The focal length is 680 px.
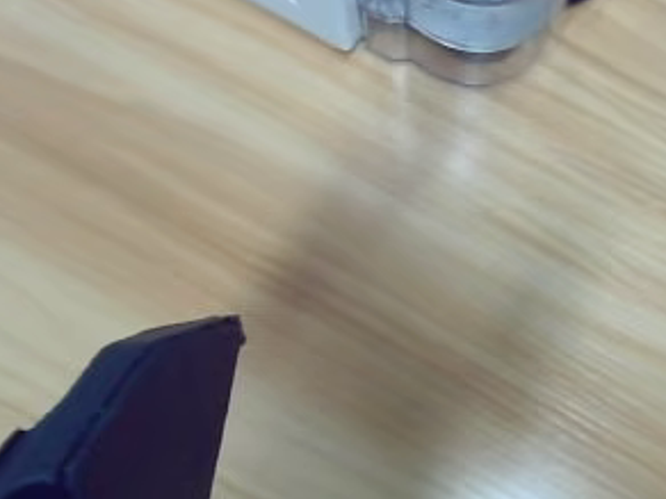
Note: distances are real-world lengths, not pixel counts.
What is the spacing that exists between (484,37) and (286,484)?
17.9 centimetres

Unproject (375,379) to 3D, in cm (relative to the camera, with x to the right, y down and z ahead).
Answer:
(1.5, 4.9, 25.8)

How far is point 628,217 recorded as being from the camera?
263 millimetres

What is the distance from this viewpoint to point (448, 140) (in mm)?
280

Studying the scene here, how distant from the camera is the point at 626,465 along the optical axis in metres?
0.237

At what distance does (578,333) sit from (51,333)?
19.9 centimetres

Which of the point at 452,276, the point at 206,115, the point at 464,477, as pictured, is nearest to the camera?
the point at 464,477

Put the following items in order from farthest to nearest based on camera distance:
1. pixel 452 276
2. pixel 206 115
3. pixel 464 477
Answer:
pixel 206 115 > pixel 452 276 > pixel 464 477

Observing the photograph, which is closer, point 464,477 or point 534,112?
point 464,477

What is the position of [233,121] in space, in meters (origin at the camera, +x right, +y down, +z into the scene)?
(-0.037, -0.049, 0.292)

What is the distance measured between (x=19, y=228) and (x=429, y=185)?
0.509 feet

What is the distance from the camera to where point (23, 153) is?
0.975 ft

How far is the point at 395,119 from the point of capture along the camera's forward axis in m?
0.285

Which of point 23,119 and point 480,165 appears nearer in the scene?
point 480,165

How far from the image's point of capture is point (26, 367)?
0.275 m

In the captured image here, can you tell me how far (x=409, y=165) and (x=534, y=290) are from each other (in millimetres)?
71

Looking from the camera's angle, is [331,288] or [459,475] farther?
[331,288]

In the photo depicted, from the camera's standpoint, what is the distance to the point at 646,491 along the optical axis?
0.234 metres

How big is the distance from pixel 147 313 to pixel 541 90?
179 mm

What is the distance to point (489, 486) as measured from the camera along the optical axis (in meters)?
0.243

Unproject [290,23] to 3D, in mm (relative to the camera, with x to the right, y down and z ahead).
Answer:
(-15, -90, 299)

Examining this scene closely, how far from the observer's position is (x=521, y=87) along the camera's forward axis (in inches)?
11.11

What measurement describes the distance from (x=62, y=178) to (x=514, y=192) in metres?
0.173
